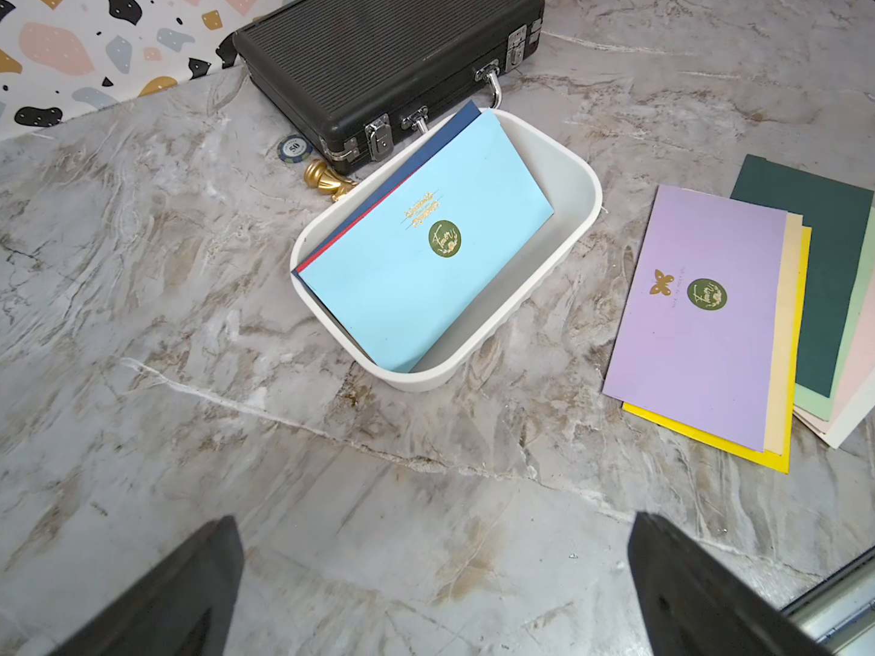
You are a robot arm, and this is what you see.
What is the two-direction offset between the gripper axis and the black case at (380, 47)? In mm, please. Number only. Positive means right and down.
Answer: (-56, -123)
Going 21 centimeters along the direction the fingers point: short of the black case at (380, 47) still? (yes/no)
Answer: yes
